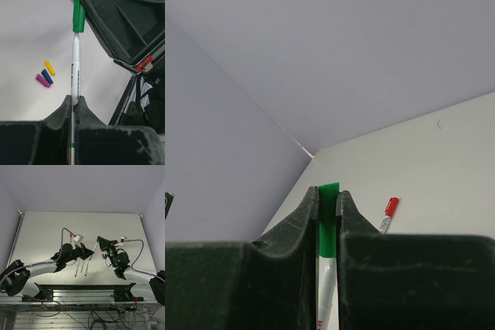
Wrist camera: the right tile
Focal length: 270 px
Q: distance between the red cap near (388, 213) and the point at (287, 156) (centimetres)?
About 54.8 cm.
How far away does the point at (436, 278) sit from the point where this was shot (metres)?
About 0.031 m.
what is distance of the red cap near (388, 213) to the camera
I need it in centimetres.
About 47.1 cm.
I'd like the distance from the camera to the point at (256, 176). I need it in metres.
About 0.861 m.
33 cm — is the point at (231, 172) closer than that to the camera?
No.
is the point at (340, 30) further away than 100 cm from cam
No.
